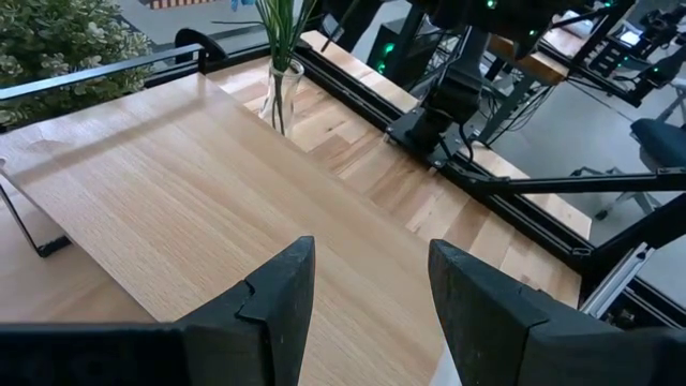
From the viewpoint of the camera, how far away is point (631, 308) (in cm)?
57.4

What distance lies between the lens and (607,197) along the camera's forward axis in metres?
2.53

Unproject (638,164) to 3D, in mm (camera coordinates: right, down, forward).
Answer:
(2569, -275, 3011)

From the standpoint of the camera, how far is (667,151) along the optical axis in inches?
85.99

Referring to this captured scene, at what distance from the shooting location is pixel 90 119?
0.964 ft

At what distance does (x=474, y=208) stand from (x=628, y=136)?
3799mm

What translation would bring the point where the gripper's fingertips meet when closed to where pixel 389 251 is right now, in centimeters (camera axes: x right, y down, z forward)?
(2.9, 3.0, 19.7)

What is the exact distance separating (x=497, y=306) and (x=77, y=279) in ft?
1.36

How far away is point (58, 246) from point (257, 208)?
241 mm

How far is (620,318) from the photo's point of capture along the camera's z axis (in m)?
0.59

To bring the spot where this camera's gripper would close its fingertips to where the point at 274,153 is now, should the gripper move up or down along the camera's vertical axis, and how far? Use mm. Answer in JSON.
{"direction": "up", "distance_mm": 60}

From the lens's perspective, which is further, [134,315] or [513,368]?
[134,315]

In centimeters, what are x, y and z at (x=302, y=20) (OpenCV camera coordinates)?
(-5.1, -20.8, 41.1)

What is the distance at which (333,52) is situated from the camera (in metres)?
0.82

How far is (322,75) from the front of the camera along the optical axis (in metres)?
0.73

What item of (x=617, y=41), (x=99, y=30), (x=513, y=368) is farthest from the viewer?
(x=617, y=41)

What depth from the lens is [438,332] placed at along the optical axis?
0.883 feet

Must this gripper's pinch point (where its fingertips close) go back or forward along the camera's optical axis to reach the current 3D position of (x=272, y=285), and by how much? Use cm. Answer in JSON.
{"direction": "back", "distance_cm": 3.7}

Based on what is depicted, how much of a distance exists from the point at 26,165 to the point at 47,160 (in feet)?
0.04

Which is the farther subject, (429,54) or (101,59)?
(429,54)

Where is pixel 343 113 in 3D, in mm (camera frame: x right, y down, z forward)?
(-4, -163, 683)

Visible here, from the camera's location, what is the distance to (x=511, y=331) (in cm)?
6.4

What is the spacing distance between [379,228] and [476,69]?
15.60 inches

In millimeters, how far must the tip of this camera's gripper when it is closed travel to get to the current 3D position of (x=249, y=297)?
51

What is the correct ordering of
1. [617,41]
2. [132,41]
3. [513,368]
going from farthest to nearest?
[617,41], [132,41], [513,368]

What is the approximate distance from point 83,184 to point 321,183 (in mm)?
188
